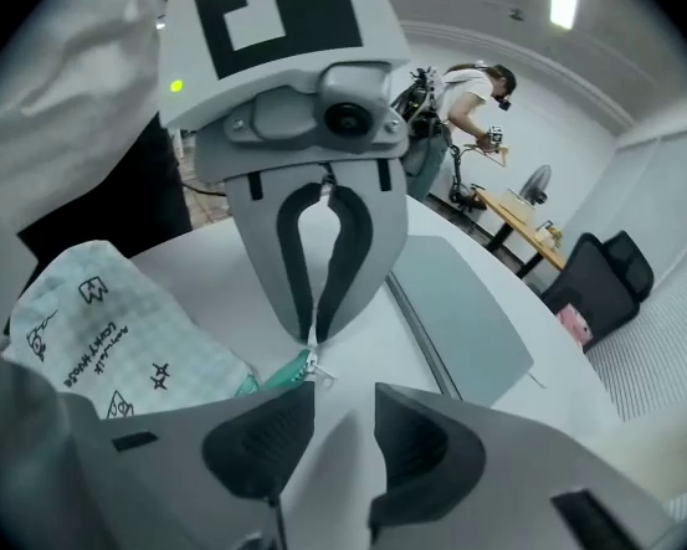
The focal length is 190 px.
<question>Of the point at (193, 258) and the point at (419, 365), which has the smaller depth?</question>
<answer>The point at (419, 365)</answer>
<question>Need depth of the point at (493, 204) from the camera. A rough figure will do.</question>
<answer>1001 millimeters</answer>
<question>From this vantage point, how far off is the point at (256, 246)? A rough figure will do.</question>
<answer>108 millimeters</answer>
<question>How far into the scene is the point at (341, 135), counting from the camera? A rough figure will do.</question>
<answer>85 millimeters</answer>
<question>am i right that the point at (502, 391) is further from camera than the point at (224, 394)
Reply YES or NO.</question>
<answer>YES</answer>
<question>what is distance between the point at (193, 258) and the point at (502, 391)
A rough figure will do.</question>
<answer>316 millimeters</answer>
